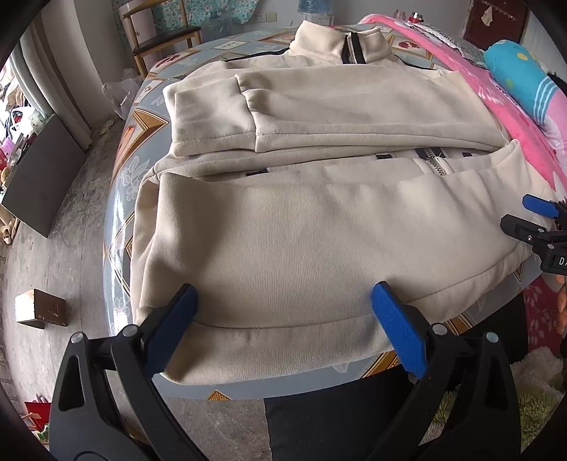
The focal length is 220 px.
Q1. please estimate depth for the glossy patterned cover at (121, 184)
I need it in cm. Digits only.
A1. 17.2

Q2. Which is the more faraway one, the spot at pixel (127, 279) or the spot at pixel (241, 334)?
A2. spot at pixel (127, 279)

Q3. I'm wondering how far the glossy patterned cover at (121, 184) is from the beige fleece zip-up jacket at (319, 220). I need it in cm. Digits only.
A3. 19.5

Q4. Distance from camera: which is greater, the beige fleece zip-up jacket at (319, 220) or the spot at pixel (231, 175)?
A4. spot at pixel (231, 175)

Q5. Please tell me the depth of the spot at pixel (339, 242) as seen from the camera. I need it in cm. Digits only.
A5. 12.5

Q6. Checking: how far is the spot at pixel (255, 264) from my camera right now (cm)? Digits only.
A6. 11.7

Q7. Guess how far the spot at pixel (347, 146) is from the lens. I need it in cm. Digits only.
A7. 15.8

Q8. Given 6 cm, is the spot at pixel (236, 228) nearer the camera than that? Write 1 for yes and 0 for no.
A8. 0

